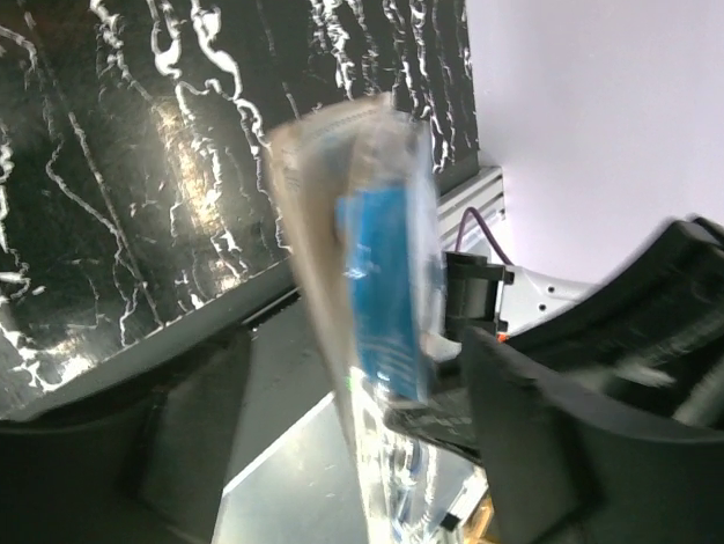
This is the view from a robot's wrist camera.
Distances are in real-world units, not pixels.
distance the point at [164, 22] to the point at [489, 92]: 489 mm
closest between the point at [652, 492] and the point at [22, 153]: the point at [652, 492]
relative depth the point at [489, 92] wrt the point at [372, 445]: 517 mm
the point at [106, 131] z distance from camera: 296 mm
